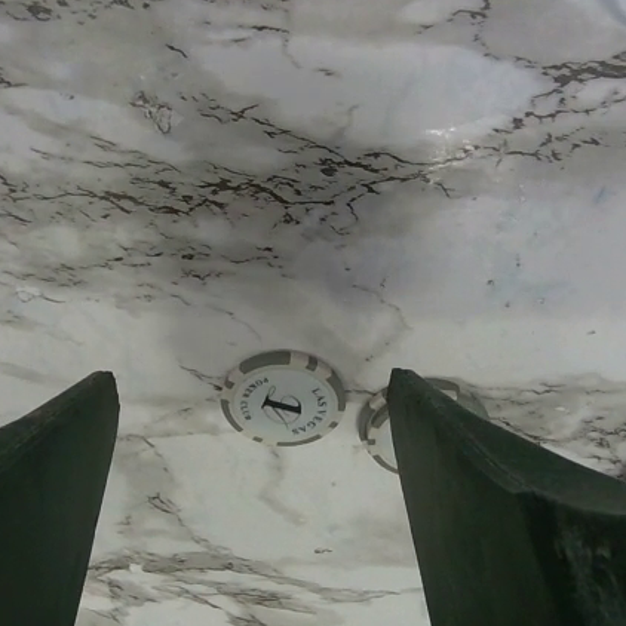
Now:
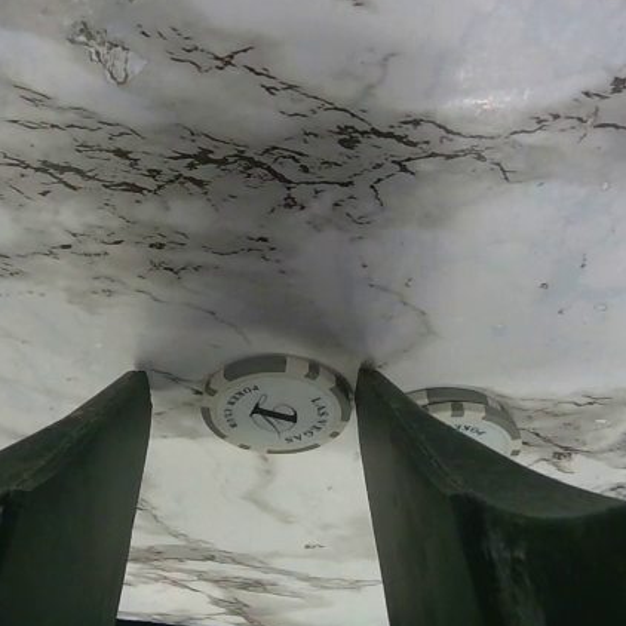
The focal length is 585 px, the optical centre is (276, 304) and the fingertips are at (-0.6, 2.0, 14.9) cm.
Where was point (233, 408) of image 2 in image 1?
[248, 400]
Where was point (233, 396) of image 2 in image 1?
[247, 389]
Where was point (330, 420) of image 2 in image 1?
[328, 410]
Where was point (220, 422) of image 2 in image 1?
[237, 414]
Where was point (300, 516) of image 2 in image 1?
[309, 517]
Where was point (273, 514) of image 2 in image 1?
[285, 514]
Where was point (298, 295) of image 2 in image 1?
[297, 296]
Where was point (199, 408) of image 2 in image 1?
[219, 402]
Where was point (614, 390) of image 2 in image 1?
[565, 378]
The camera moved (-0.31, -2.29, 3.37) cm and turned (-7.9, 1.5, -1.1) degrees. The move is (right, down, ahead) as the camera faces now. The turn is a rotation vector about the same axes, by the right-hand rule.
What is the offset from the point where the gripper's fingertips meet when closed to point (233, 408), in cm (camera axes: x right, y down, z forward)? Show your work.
In image 1: (248, 400)
Lens distortion: small
Without the rotation = (248, 400) rotated by (7.9, -1.5, 1.1) degrees = (232, 318)
Parallax in y = 318 - 408 = -90 px
Pixels from centre = 318 - 304 = 14 px
Depth = (focal length · move down - pixels from centre · move ahead) / parallax = (585 · (-2.29) - 14 · 3.37) / (-90) = (-1339.65 - 47.18) / (-90) = -1386.83 / (-90) = 15.4 cm
Right of the camera = (x - centre x) · depth / focal length = (233 - 276) · 15.4 / 585 = -1.1 cm
Down from the camera = (y - centre y) · depth / focal length = (408 - 304) · 15.4 / 585 = 2.7 cm
Offset = (right, down, depth) - fingertips = (-1.1, 2.7, 15.4) - (-0.6, 2.0, 14.9) = (-0.5, 0.7, 0.5) cm
Between the fingers? yes
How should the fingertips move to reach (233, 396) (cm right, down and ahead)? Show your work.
In image 1: (247, 389)
Lens distortion: small
Without the rotation = (247, 389) rotated by (7.9, -1.5, 1.1) degrees = (231, 307)
Parallax in y = 307 - 396 = -89 px
Pixels from centre = 307 - 304 = 3 px
Depth = (focal length · move down - pixels from centre · move ahead) / parallax = (585 · (-2.29) - 3 · 3.37) / (-89) = (-1339.65 - 10.11) / (-89) = -1349.76 / (-89) = 15.2 cm
Right of the camera = (x - centre x) · depth / focal length = (233 - 276) · 15.2 / 585 = -1.1 cm
Down from the camera = (y - centre y) · depth / focal length = (396 - 304) · 15.2 / 585 = 2.4 cm
Offset = (right, down, depth) - fingertips = (-1.1, 2.4, 15.2) - (-0.6, 2.0, 14.9) = (-0.5, 0.4, 0.3) cm
Between the fingers? yes
